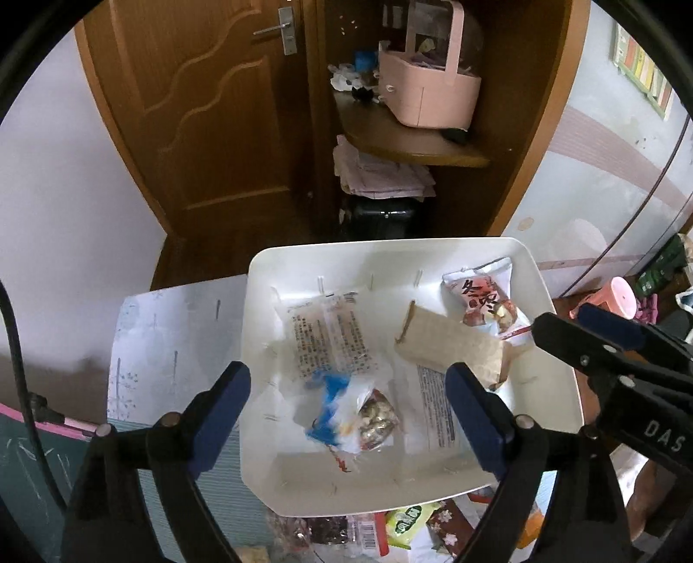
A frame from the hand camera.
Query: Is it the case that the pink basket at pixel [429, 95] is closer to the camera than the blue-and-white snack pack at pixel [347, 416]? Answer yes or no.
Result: No.
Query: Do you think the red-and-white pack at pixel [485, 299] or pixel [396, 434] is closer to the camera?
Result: The closer one is pixel [396, 434].
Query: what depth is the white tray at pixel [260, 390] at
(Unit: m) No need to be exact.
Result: Its depth is about 0.22 m.
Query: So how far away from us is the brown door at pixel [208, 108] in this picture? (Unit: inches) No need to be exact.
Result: 28 in, roughly.
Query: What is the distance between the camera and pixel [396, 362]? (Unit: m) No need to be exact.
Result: 0.26 m or so.
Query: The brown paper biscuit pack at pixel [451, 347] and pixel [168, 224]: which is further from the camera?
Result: Pixel [168, 224].
